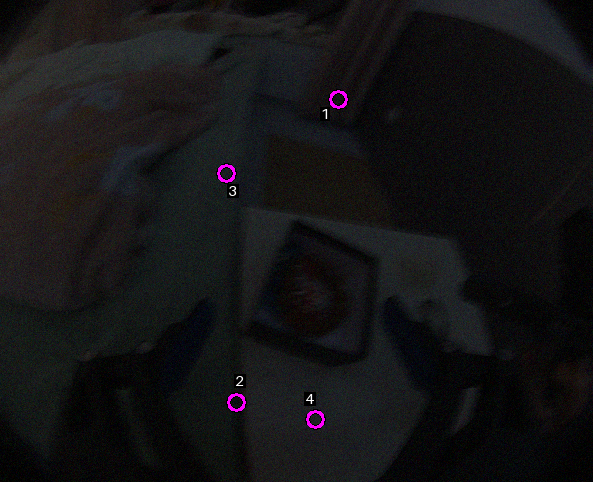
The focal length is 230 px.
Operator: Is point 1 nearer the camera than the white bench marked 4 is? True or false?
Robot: False
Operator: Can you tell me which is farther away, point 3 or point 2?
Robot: point 3
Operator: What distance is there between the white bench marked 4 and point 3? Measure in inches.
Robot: 13.8
